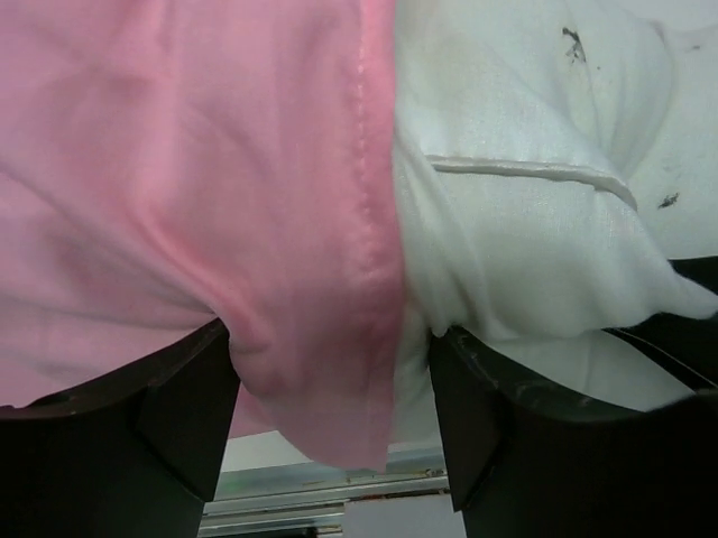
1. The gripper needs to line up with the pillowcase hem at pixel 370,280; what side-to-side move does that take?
Right 0.010 m.
